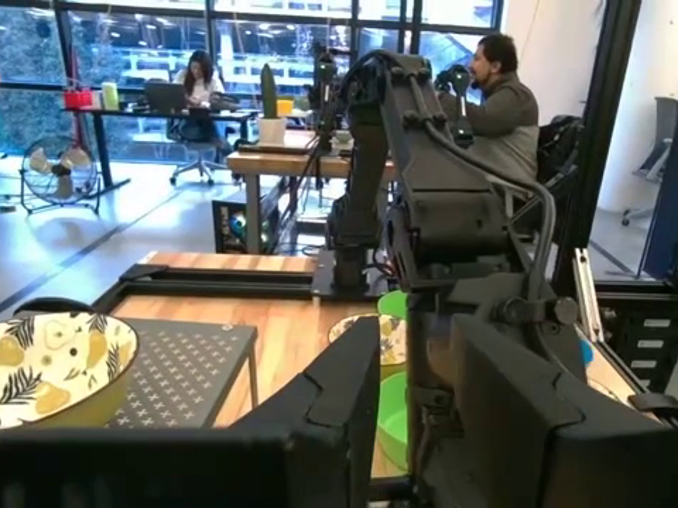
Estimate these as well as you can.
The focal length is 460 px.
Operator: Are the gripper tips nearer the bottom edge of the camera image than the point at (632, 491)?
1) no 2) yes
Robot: 1)
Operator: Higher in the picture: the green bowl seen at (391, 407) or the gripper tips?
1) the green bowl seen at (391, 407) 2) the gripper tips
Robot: 2)
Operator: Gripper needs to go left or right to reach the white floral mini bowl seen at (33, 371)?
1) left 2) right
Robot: 1)
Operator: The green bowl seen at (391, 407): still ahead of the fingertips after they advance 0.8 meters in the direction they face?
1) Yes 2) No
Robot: 2)
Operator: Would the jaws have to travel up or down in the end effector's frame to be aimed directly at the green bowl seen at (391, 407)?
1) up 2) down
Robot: 2)
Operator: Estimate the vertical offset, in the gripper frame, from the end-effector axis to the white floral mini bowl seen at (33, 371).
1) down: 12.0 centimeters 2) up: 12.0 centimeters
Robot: 1)
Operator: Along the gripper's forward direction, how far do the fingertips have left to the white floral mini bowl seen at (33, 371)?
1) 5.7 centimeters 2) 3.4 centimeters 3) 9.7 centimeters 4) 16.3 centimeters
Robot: 4)
